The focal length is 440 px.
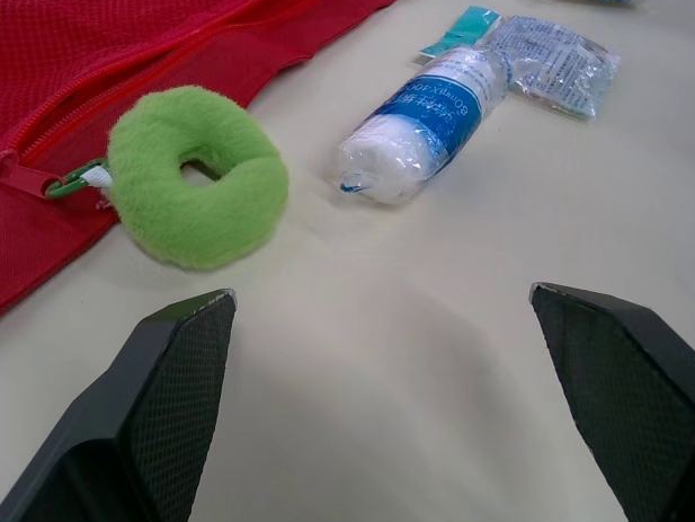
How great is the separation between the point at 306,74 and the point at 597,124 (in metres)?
0.13

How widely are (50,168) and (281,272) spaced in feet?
0.27

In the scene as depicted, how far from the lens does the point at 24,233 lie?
124 millimetres

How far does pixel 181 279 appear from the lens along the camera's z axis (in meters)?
0.12

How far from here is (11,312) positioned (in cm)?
11.3

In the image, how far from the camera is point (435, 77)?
0.16 metres

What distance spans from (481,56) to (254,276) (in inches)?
4.85

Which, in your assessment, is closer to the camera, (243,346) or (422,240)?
(243,346)

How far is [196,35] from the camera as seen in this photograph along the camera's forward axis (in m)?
0.18

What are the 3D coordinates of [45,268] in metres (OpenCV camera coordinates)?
(-0.085, 0.002, 0.121)

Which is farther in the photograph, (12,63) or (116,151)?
(12,63)

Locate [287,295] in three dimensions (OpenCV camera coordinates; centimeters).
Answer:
(-1.7, 1.0, 12.5)

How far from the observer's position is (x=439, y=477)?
10.2 cm

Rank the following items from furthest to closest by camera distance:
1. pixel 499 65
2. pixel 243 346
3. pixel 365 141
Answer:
pixel 499 65, pixel 365 141, pixel 243 346

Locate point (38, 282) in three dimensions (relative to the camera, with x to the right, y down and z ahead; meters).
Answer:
(-0.087, 0.006, 0.121)

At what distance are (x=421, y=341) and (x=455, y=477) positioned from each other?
0.04 meters

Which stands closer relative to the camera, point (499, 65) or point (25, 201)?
point (25, 201)

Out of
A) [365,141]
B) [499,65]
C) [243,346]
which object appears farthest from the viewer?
[499,65]

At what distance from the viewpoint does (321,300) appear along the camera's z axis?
126 mm

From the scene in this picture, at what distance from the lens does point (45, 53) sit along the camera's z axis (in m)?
0.17

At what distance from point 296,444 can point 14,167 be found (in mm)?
118

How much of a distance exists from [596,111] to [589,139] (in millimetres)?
24

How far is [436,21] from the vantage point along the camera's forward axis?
0.783ft
